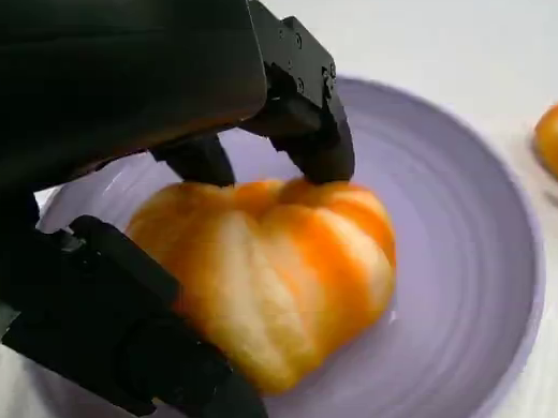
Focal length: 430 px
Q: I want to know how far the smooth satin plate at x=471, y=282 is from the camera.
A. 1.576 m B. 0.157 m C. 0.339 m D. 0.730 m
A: B
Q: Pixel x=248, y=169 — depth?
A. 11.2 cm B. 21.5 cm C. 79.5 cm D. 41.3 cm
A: B
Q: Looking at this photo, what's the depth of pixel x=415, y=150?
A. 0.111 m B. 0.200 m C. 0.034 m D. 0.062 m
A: B
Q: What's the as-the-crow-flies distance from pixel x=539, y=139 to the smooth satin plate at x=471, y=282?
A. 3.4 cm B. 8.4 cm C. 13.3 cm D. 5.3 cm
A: B
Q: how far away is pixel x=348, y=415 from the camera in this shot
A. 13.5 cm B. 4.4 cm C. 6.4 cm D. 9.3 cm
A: A
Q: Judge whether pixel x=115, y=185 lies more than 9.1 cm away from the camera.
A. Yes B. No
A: A
